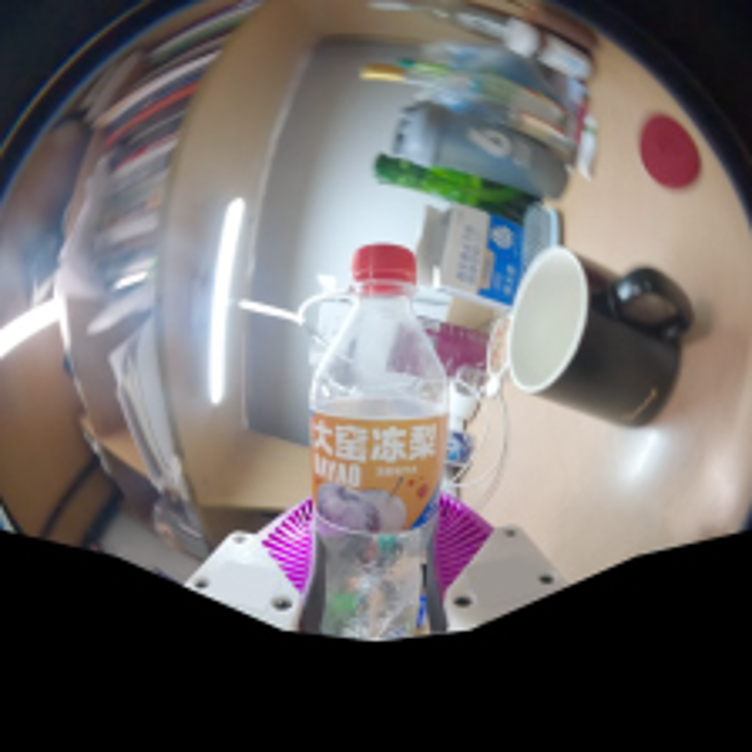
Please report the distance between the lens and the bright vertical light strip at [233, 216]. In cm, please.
32.3 cm
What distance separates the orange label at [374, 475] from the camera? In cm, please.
8.7 cm
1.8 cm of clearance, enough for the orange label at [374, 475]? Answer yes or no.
No
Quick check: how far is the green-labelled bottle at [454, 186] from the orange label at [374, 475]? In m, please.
0.424 m
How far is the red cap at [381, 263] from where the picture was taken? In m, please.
0.099 m
